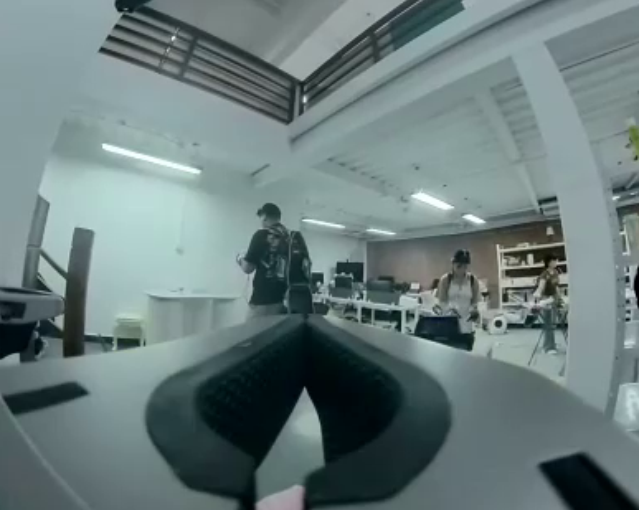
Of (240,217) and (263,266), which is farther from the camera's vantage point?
(240,217)

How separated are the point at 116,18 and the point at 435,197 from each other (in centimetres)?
408.3

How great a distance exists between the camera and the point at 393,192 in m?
4.310

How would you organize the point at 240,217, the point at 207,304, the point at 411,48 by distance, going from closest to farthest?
the point at 411,48, the point at 207,304, the point at 240,217

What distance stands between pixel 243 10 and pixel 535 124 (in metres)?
5.119

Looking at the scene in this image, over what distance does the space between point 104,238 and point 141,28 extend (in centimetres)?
261.1

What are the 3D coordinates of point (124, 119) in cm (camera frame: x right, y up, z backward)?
(-218.5, 138.8, -205.2)

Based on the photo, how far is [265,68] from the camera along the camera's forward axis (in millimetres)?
2729

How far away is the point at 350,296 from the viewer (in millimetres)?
6255

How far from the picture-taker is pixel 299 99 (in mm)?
3125

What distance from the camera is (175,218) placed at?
3.209 m

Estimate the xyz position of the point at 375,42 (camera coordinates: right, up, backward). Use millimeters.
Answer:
(663, 2295, -2091)

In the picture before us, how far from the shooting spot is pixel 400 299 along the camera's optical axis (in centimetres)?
525.4

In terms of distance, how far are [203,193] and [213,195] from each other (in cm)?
15.7

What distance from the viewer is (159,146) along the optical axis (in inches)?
109.93

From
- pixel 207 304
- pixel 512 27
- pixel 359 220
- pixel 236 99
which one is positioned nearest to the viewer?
pixel 512 27

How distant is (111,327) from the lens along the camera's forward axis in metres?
2.660

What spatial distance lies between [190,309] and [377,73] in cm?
350.2

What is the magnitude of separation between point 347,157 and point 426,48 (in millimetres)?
1915

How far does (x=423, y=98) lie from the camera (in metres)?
1.536

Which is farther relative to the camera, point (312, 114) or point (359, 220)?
point (359, 220)

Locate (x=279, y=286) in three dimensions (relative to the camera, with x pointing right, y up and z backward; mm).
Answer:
(-338, -275, -2186)

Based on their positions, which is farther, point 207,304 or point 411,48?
point 207,304
